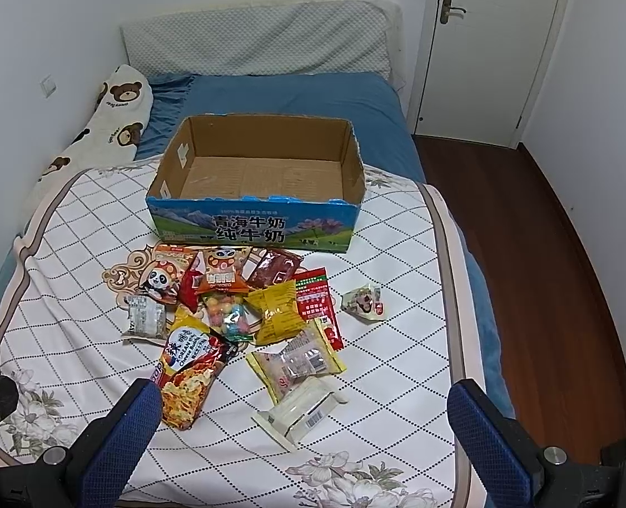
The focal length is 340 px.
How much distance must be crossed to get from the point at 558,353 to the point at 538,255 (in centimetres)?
56.6

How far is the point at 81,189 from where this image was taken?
0.654 meters

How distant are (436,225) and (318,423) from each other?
17.19 inches

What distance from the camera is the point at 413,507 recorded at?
28.4 cm

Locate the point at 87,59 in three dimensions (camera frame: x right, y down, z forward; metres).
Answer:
(-1.111, -1.012, 1.235)

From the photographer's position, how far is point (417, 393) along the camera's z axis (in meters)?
0.428

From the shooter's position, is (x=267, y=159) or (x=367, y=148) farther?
(x=367, y=148)

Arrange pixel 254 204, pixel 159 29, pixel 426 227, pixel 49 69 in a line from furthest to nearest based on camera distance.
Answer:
1. pixel 159 29
2. pixel 49 69
3. pixel 426 227
4. pixel 254 204

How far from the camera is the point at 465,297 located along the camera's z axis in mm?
540

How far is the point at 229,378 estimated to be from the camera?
450 millimetres

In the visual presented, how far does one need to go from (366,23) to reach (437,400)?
183.9 cm

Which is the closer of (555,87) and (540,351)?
(540,351)

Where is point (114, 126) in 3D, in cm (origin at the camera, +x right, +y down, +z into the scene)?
(-91.2, -61.4, 133.1)

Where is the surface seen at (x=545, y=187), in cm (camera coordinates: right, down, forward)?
(158.1, -48.3, 192.6)

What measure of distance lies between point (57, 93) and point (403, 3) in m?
1.784

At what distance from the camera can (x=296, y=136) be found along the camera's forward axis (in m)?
0.701

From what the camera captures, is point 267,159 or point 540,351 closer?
point 267,159

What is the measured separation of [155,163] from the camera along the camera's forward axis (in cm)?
73.5

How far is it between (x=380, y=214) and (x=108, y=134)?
1.329 metres

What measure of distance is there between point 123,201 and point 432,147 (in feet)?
6.323

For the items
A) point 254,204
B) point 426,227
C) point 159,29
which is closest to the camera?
point 254,204

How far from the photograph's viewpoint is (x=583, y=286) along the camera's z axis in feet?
4.887

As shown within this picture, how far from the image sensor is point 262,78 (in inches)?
66.72
